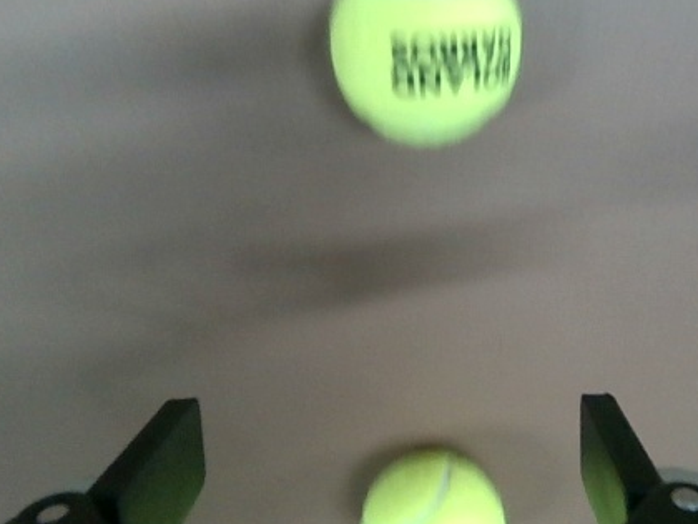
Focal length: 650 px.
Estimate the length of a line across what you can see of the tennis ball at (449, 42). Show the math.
Physical size ≈ 6.2 cm
Endpoints: (331, 42), (519, 42)
Size in pixels = 519 - 331 = 188 px
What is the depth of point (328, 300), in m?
0.29
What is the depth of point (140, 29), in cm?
24.9
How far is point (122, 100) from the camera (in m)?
0.26
